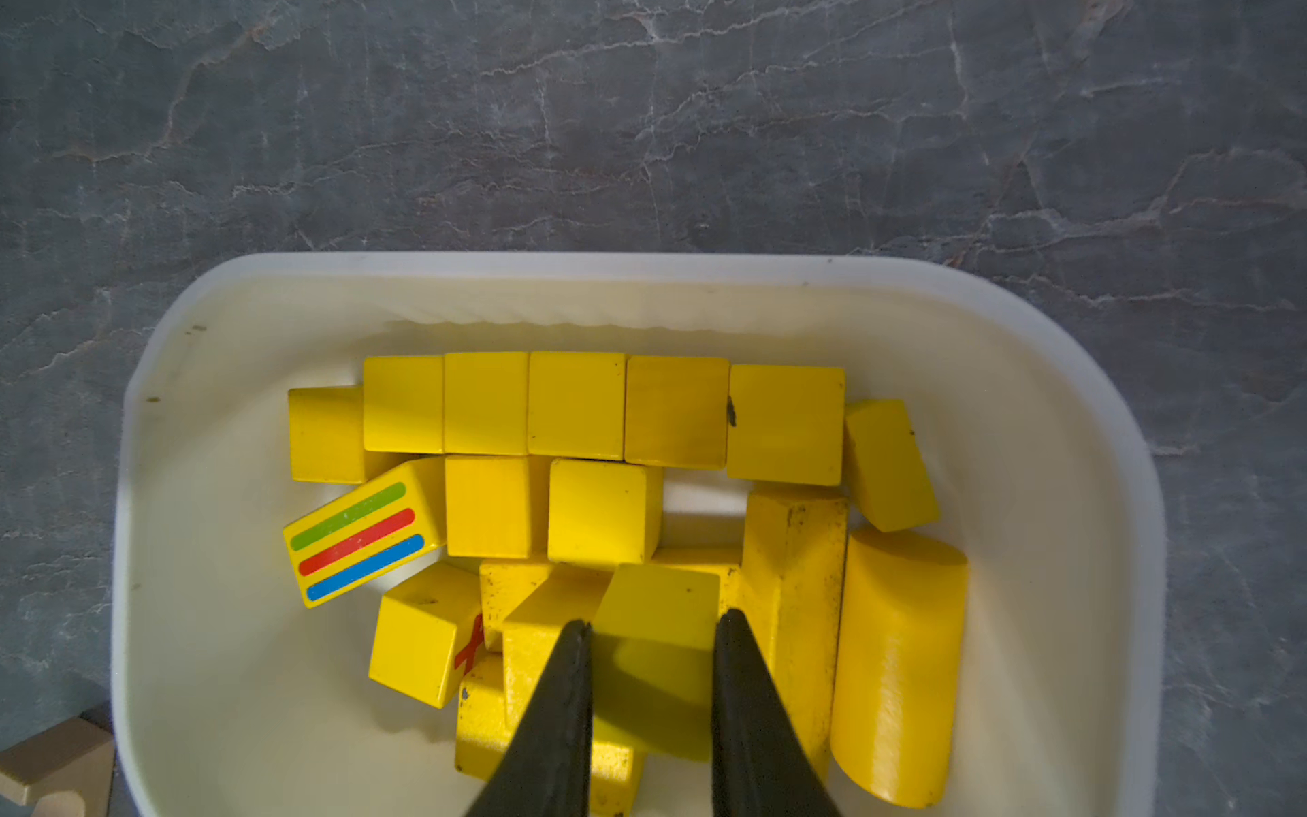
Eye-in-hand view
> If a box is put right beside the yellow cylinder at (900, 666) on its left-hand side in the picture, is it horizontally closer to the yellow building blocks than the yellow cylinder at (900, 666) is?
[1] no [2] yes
2
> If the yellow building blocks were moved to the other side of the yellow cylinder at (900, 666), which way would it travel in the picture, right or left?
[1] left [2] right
2
